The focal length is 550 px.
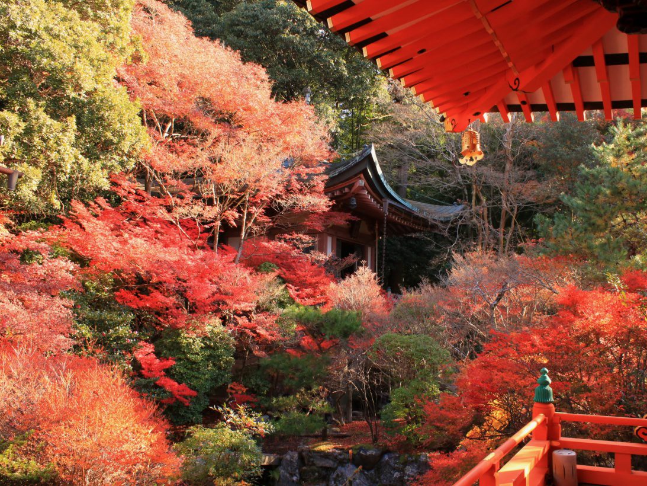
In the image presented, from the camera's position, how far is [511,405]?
636 cm

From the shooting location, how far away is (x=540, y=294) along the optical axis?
874 centimetres

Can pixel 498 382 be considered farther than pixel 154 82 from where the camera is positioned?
No

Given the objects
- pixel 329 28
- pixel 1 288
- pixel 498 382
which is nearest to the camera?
pixel 329 28

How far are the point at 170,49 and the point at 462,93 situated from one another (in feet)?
38.1

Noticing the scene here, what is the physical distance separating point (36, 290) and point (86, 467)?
3.34 meters

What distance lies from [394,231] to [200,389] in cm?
981

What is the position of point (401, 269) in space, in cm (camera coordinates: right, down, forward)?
(277, 93, 1927)

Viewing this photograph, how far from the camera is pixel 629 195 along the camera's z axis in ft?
32.2

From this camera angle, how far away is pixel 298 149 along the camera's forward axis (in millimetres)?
12236

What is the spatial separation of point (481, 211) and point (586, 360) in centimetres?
1197

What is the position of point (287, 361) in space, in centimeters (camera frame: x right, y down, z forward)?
(-64, 210, 967)

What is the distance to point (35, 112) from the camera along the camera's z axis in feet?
30.1

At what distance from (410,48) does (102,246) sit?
8.19 metres

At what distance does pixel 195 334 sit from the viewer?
375 inches

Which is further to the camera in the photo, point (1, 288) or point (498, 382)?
point (1, 288)

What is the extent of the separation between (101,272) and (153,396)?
99.7 inches

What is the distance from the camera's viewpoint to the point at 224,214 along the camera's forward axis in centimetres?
1116

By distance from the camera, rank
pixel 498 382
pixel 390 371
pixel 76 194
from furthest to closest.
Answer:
pixel 76 194 → pixel 390 371 → pixel 498 382

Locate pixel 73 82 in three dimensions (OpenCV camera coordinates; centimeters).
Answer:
(-448, -286, 982)

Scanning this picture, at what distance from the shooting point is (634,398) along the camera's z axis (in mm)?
5539

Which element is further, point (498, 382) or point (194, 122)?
point (194, 122)

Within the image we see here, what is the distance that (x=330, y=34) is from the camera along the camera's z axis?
66.9 ft
